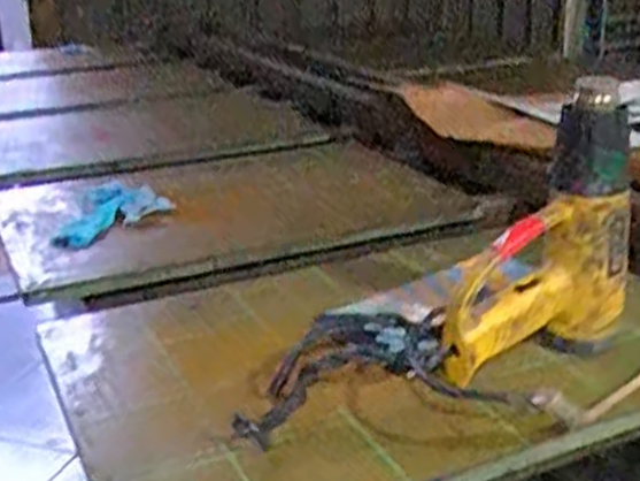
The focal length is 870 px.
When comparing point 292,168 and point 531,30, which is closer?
point 292,168

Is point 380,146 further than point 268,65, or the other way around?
point 380,146

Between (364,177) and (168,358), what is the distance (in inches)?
33.61

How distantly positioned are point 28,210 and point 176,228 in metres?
0.22

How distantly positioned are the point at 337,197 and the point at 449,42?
47.8 cm

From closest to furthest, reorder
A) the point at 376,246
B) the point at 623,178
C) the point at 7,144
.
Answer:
1. the point at 623,178
2. the point at 376,246
3. the point at 7,144

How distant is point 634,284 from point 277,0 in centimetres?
90.1

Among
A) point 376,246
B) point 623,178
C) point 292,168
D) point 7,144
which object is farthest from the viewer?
point 7,144

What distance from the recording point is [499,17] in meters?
1.89

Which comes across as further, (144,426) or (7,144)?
(7,144)

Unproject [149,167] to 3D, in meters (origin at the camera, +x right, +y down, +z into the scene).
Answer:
(-0.290, -0.124, 1.504)

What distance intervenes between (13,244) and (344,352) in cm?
63.1

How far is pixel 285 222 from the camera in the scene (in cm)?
154.2

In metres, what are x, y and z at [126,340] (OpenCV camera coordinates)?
(-0.189, 0.097, 0.864)

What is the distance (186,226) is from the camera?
1393 mm

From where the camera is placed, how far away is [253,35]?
157.9 centimetres

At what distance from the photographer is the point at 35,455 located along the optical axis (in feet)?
8.46

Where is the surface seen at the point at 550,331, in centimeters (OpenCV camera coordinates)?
(21.1, 8.4, 79.2)

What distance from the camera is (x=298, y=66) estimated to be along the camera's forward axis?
1.65 metres

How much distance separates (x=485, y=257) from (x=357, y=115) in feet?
3.44

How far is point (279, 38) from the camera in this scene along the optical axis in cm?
162.1

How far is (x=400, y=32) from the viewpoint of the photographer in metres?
1.79

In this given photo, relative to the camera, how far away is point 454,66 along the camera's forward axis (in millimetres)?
1845
